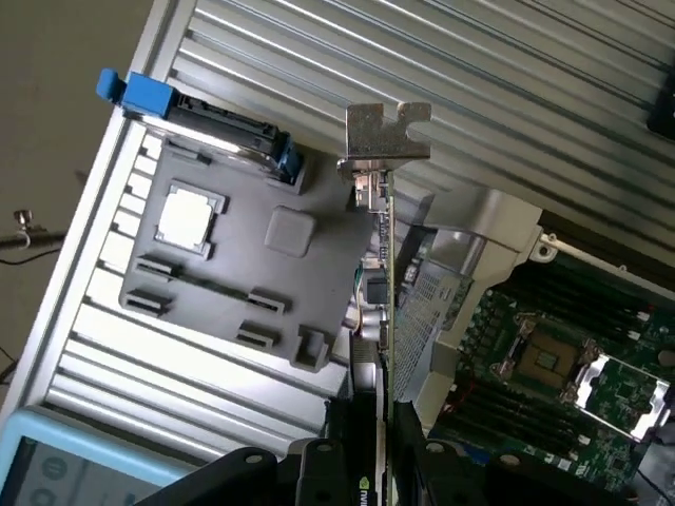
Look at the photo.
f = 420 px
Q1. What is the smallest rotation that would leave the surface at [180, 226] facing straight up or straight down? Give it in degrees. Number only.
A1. 4

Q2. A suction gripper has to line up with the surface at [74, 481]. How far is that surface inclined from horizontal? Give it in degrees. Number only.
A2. 4

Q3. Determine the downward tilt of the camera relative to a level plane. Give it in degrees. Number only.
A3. 85

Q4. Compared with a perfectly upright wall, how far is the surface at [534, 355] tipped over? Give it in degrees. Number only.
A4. 89

